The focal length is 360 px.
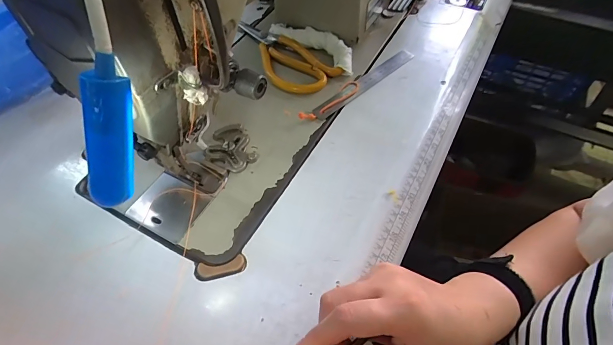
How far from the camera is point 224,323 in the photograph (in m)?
0.280

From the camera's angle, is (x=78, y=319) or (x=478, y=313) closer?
(x=478, y=313)

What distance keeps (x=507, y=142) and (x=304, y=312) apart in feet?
3.756

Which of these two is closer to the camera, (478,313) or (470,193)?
(478,313)

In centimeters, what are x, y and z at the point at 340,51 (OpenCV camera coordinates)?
(4.3, -15.5, 46.0)

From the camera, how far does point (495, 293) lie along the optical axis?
275 mm

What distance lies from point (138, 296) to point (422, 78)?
392 mm

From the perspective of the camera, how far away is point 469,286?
11.01 inches

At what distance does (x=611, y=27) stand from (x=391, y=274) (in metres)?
0.685

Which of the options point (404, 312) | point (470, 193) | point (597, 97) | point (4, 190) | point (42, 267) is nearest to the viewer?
point (404, 312)

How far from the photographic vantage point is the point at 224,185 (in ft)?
1.165

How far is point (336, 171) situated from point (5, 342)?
0.302 meters

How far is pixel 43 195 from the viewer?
1.116ft

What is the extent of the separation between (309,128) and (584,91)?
1.413 m

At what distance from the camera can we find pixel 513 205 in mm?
991

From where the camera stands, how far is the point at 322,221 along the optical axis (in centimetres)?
33.1

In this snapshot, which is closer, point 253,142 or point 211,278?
point 211,278

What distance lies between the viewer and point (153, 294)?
29.4 centimetres

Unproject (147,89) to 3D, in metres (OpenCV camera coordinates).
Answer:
(-0.094, -0.049, 0.213)

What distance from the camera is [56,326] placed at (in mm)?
280

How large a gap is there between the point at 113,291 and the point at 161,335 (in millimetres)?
60

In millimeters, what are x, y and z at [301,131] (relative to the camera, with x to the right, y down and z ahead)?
(-6, -46, 399)

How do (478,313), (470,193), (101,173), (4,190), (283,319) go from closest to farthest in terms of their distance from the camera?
(101,173)
(478,313)
(283,319)
(4,190)
(470,193)
